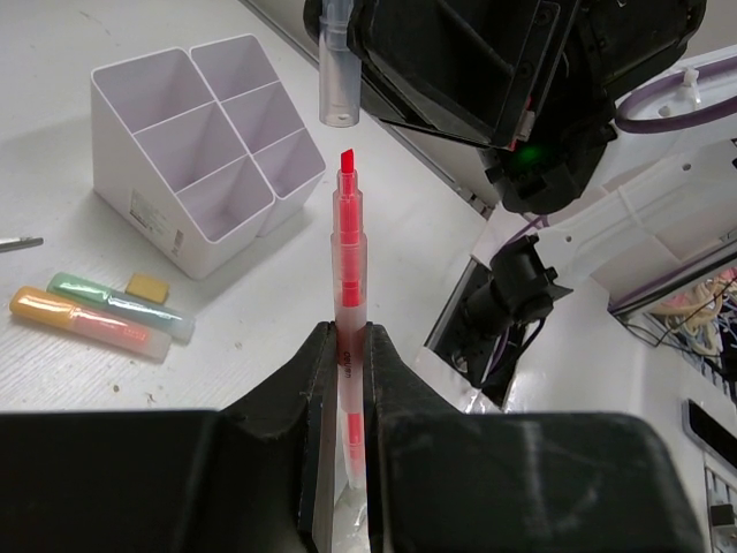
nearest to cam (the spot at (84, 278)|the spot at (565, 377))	The spot at (84, 278).
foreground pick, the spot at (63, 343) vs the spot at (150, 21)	The spot at (63, 343).
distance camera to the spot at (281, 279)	49.3 centimeters.
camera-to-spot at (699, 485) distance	67.2 centimeters.
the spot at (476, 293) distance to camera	58.8 centimeters.
